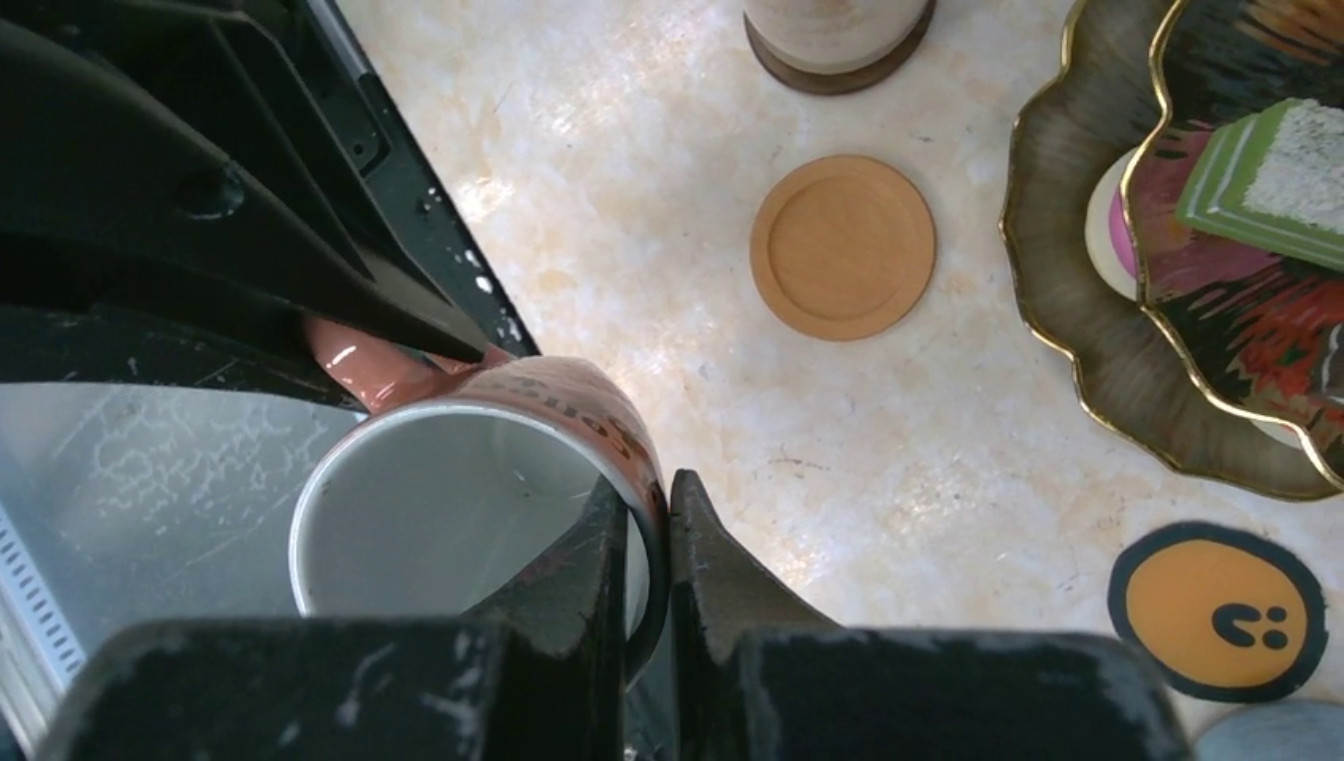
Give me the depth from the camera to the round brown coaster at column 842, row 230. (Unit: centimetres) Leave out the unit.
33.7
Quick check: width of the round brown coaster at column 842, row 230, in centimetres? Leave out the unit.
8.8
